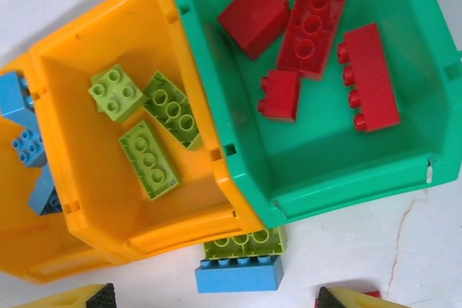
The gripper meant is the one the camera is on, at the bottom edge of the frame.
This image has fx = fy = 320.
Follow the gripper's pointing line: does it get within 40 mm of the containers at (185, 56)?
No.
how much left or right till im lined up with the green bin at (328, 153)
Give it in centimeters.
8.3 cm right.
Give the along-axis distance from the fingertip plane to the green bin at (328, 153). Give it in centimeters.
Roughly 15.6 cm.
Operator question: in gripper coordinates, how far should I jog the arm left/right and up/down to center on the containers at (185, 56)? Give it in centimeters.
1.9 cm left / 5.5 cm up.
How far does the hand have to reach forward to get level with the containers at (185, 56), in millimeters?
Roughly 139 mm.
